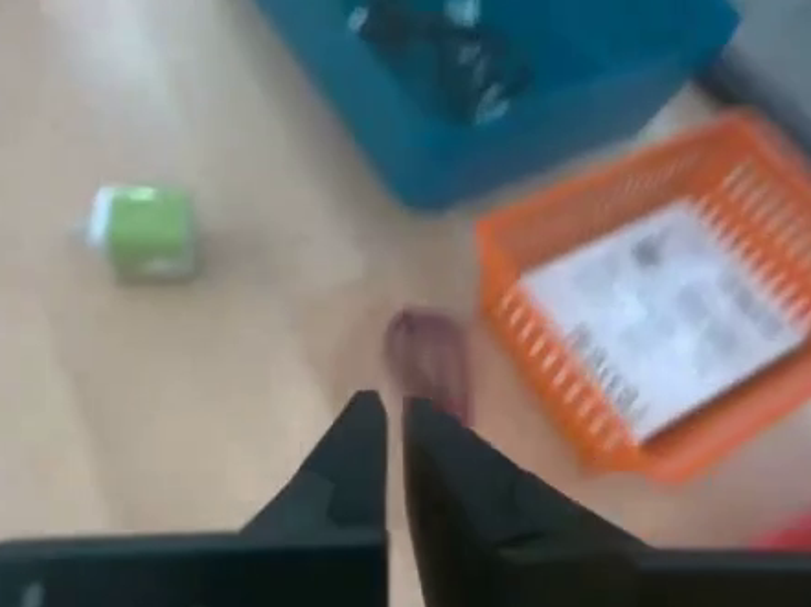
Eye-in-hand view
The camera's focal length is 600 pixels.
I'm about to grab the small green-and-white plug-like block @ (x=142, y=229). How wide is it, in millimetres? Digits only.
44
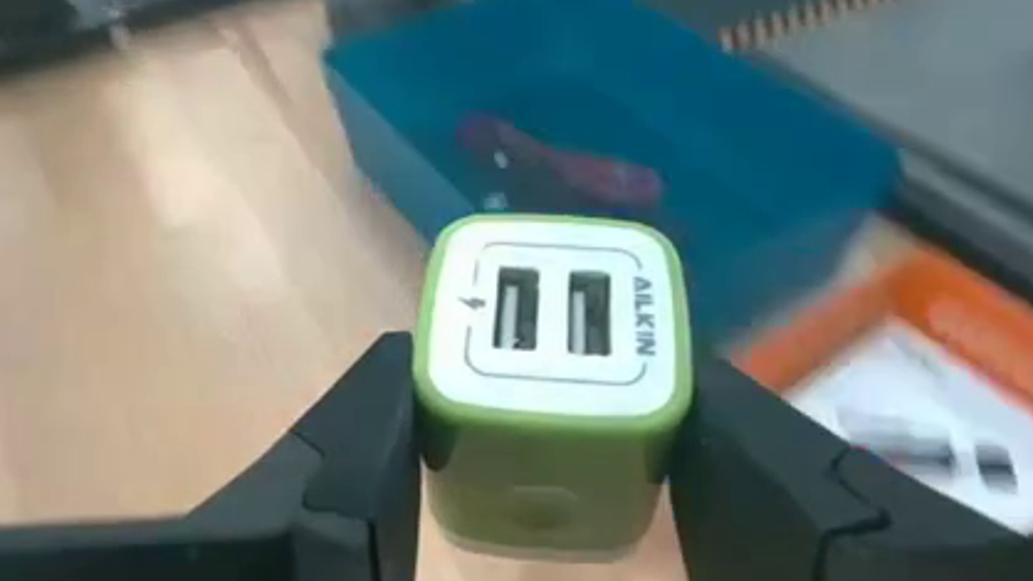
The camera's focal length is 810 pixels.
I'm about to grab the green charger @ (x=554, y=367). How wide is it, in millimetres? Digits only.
30
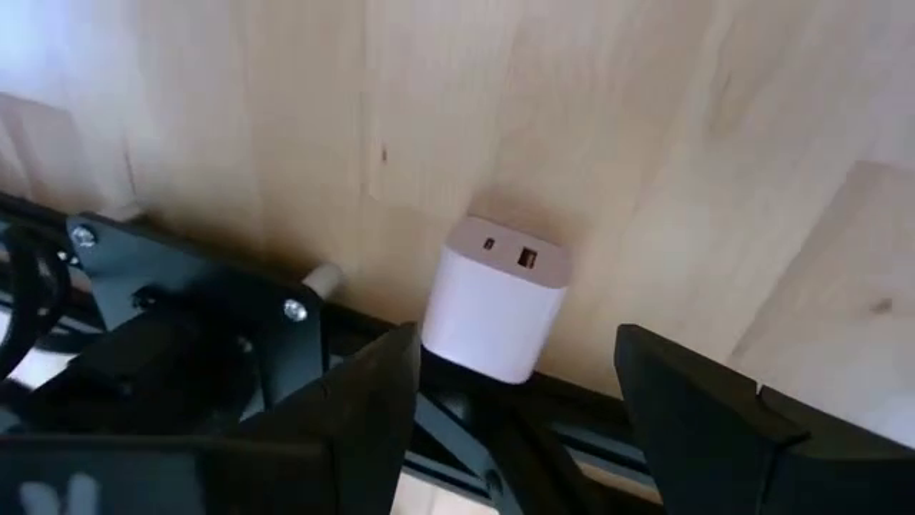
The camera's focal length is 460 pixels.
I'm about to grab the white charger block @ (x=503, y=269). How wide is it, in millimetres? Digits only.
40
